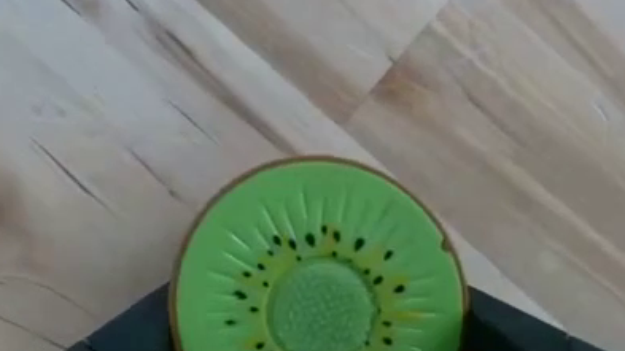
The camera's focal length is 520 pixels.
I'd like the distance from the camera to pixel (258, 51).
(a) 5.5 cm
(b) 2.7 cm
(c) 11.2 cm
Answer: c
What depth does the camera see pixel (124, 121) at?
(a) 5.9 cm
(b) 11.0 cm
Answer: b
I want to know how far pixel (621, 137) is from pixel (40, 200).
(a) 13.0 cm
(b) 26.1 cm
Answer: a
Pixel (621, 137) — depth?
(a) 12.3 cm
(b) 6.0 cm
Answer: a
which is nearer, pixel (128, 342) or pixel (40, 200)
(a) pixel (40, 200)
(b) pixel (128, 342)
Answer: b
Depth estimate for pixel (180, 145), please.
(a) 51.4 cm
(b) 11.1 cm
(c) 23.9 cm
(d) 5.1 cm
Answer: b
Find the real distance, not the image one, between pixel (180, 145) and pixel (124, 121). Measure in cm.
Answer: 1.3 cm.
